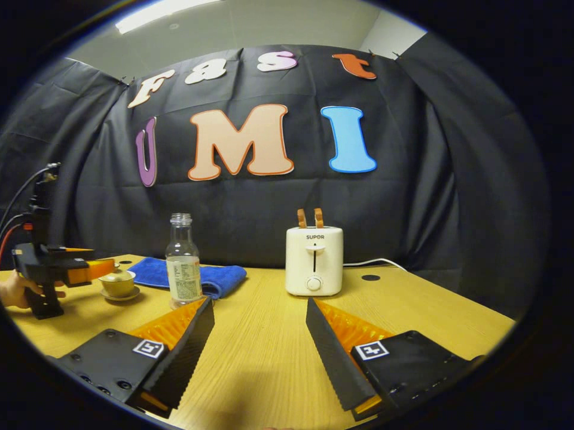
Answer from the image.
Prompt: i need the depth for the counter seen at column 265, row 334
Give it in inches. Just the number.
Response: 9.7

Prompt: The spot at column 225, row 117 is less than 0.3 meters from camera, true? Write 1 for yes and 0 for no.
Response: 0

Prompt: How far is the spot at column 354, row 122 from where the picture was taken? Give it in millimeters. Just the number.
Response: 604

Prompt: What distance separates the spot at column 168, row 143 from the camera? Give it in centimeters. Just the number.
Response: 62.2

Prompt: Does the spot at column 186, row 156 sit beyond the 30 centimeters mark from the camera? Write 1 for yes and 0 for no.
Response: 1

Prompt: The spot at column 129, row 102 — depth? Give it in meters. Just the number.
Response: 0.642

